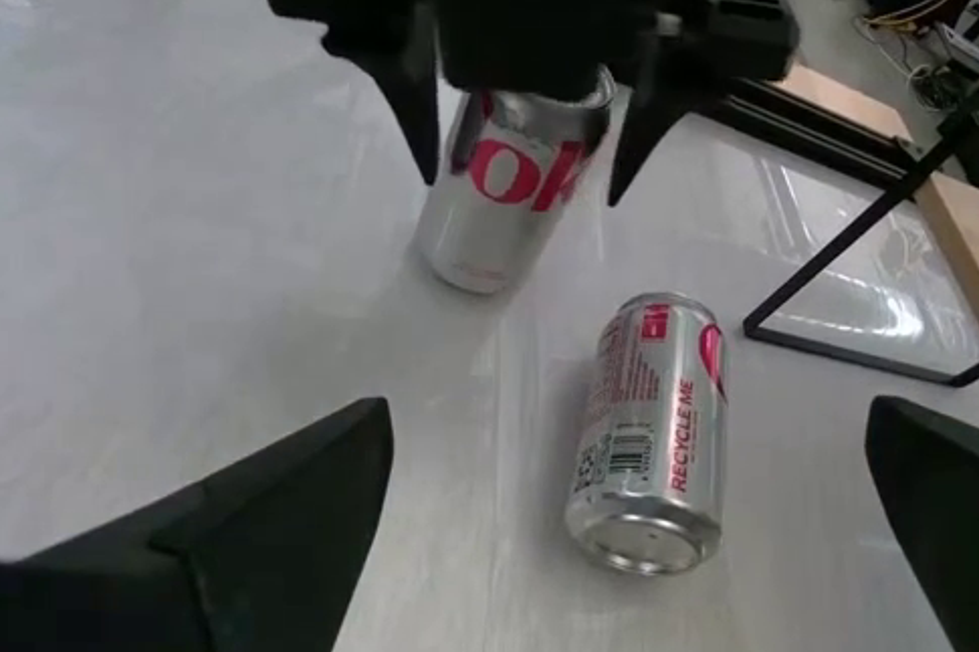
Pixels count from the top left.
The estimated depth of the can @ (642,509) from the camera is 249 millimetres.
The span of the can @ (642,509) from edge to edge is 60 millimetres.
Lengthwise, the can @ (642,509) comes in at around 126 millimetres.
